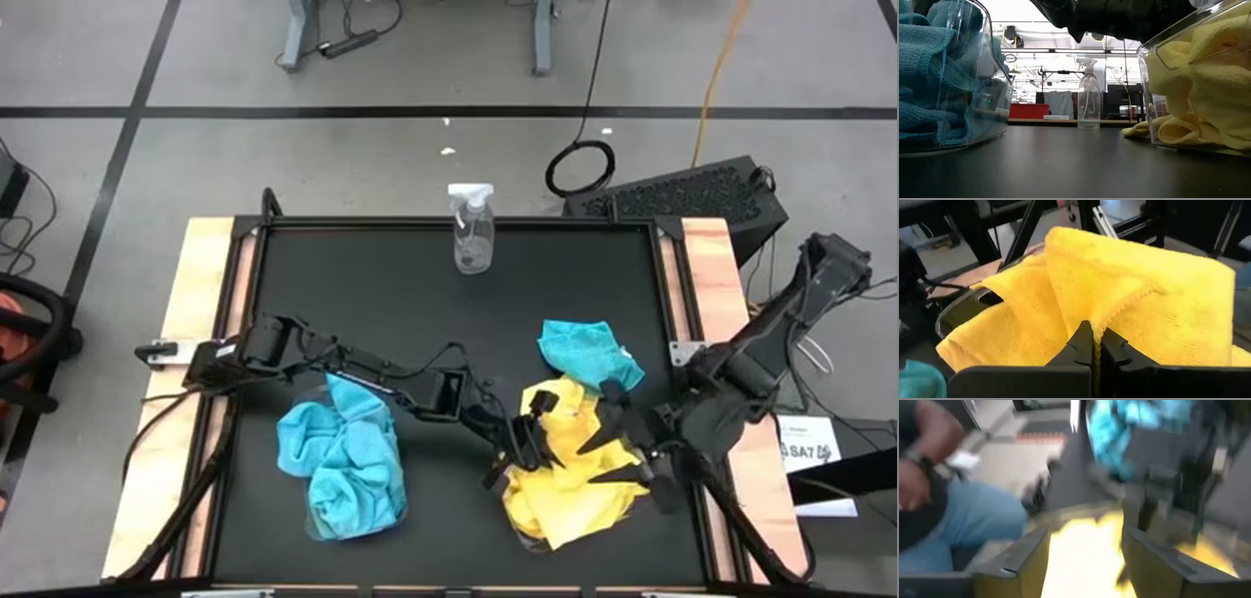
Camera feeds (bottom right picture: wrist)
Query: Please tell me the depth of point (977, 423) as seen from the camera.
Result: roughly 265.0 cm
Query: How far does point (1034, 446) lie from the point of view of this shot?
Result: roughly 213.9 cm
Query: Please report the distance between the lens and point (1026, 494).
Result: roughly 40.6 cm
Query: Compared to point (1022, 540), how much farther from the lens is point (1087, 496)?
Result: roughly 36.0 cm
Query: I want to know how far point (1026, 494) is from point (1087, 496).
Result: roughly 12.8 cm
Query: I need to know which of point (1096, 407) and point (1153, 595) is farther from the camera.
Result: point (1096, 407)
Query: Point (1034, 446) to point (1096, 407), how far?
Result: roughly 181.0 cm
